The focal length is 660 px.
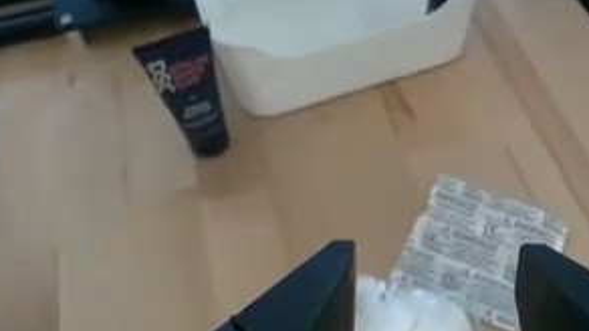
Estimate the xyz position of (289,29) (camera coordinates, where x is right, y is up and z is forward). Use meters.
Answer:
(-0.002, 0.111, 0.533)

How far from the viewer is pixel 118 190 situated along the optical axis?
1.516ft

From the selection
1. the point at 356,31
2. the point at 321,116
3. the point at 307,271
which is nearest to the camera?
the point at 307,271

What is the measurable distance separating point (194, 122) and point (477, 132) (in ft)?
0.634

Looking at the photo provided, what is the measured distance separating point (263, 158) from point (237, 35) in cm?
12.6

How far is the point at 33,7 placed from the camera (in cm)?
56.9

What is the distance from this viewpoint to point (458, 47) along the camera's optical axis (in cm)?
47.9

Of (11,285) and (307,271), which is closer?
(307,271)

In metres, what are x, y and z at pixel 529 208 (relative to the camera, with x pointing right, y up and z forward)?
(0.151, -0.028, 0.403)

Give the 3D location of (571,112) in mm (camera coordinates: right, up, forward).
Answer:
(199, 38, 447)

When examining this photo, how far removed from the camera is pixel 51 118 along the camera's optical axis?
0.511 m

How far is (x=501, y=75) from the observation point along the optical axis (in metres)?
0.476

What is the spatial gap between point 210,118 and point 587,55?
0.286 metres

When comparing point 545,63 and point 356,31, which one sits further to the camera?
point 356,31

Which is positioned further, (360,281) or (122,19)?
(122,19)

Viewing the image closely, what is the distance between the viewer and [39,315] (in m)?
0.414

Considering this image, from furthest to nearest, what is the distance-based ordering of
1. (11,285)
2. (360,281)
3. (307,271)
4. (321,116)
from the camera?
(321,116), (11,285), (360,281), (307,271)

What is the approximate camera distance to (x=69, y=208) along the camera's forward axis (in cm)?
45.8

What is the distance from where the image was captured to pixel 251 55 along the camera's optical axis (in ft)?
1.393

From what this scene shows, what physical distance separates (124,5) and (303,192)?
22.8 centimetres

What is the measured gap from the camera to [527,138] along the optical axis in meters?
0.439

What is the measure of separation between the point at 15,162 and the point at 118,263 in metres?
0.124
